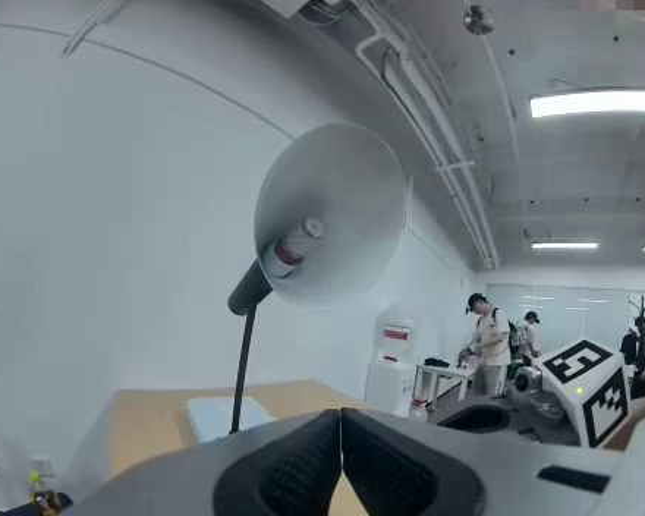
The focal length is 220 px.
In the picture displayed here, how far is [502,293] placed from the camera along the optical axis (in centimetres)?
404.9

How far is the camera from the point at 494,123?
88.99 inches

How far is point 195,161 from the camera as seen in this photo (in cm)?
89.8

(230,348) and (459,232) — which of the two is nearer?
(230,348)

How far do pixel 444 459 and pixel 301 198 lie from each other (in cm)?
22.0

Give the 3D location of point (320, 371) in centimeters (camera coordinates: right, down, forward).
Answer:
(-1.9, 70.9, 126.3)

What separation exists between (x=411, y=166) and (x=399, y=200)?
8.248 feet

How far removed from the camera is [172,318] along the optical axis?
2.551 ft

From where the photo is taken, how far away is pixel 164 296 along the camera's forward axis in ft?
2.53

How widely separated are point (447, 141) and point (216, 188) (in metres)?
1.98

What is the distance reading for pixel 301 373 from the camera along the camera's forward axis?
1.17 meters

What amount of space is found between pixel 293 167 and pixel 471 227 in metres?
3.56

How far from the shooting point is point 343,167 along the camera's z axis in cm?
20.1

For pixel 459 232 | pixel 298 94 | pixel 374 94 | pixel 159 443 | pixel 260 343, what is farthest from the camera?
pixel 459 232

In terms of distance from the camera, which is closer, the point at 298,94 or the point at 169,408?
the point at 169,408

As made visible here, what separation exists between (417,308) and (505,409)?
231.6 cm

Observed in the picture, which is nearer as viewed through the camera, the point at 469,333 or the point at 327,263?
the point at 327,263

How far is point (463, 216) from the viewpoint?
2.69 m

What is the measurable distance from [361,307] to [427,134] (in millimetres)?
1569

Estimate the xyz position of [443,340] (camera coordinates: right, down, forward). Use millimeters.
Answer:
(1820, 1203, 2879)

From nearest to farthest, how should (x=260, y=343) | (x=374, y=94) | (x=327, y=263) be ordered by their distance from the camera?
(x=327, y=263)
(x=260, y=343)
(x=374, y=94)

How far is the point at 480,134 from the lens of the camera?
2.51 meters

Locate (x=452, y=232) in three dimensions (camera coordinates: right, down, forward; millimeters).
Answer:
(2079, -467, 3276)
